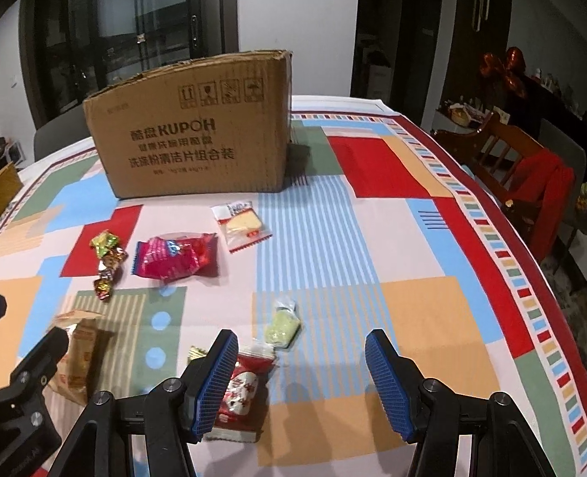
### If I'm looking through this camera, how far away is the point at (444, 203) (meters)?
The distance between the lens and the point at (444, 203) is 0.283 m.

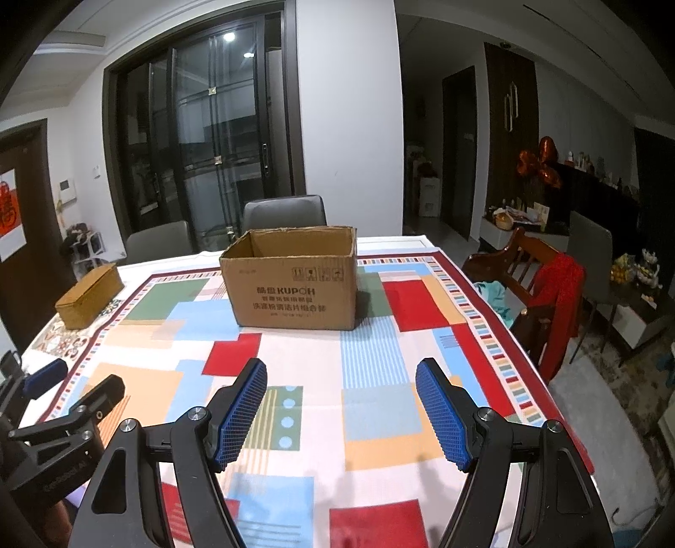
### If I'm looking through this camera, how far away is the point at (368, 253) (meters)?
The distance between the lens and the point at (368, 253) is 0.759 m.

